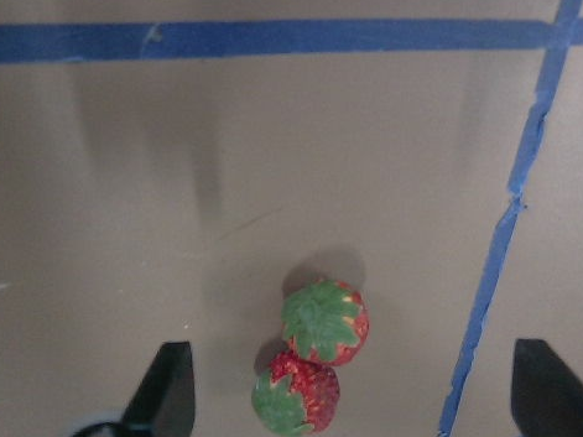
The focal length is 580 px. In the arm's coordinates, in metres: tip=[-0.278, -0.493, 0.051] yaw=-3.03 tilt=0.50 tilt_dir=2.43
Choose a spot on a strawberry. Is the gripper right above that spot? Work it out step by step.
Strawberry: pixel (296, 393)
Spot straight below the gripper: (288, 247)
Error right in the picture ≈ -0.006 m
Error up in the picture ≈ -0.049 m
Picture right, in the arm's axes = (cos(yaw), sin(yaw)) = (cos(-3.03), sin(-3.03)) = (-0.994, -0.111)
Picture up, in the arm's axes = (-sin(yaw), cos(yaw)) = (0.111, -0.994)
Move = error right × picture right + error up × picture up = -0.006 × (-0.994, -0.111) + (-0.049) × (0.111, -0.994) = (0.001, 0.049) m
New position = tip + move = (-0.278, -0.493) + (0.001, 0.049) = (-0.277, -0.444) m
Length of the move = √(0.001² + 0.049²) = 0.049 m
Lined up (within 0.02 m)? 0.049 ≥ 0.02, so no
